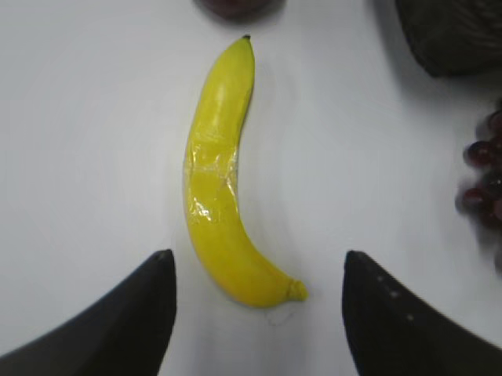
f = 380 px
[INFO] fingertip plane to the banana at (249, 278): 9 centimeters
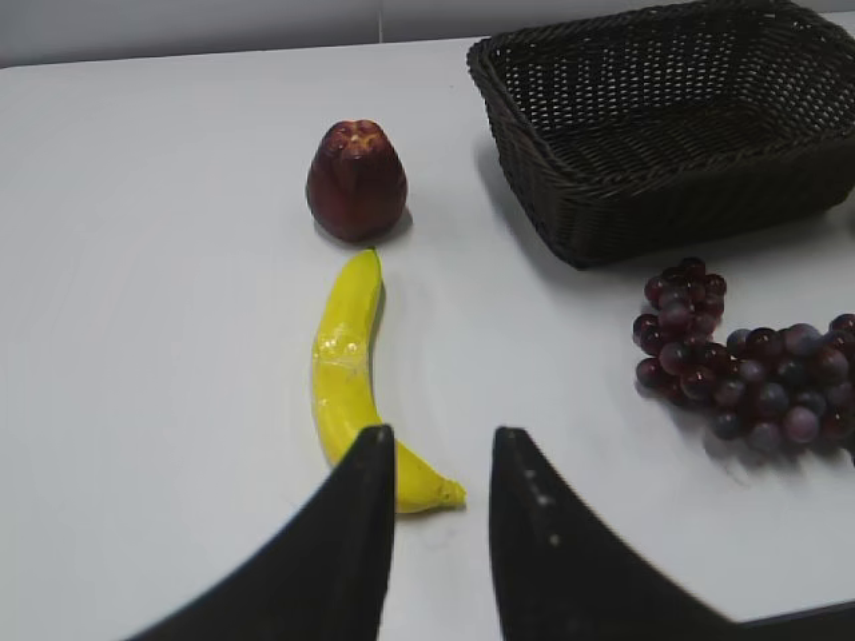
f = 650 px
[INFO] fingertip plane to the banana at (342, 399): 22 centimeters
